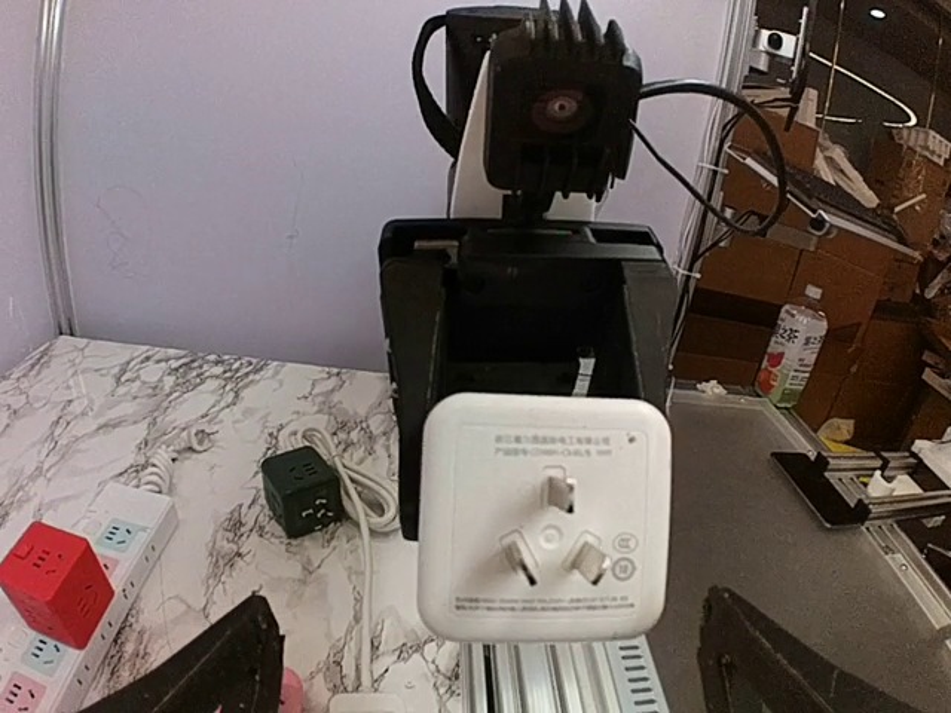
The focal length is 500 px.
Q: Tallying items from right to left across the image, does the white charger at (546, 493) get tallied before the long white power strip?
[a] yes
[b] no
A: [a] yes
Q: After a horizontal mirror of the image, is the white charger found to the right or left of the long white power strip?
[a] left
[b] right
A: [a] left
